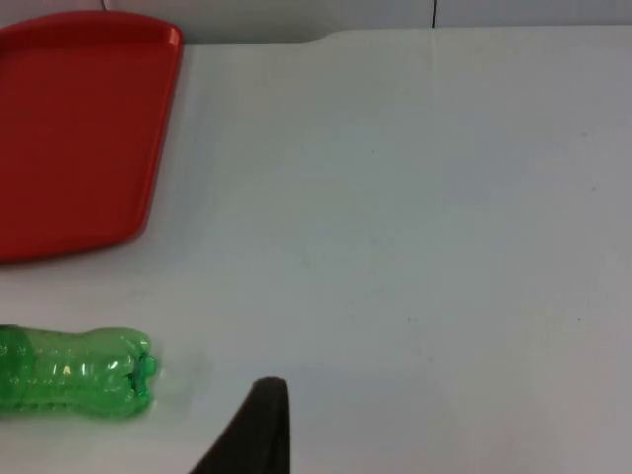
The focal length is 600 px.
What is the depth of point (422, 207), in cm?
53.3
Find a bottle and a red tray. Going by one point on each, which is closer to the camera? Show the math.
Bottle: at (93, 372), depth ≈ 39.7 cm
Red tray: at (89, 76), depth ≈ 68.9 cm
Depths: 39.7 < 68.9
Closer: bottle
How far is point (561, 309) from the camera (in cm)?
45.7
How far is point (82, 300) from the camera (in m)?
0.49
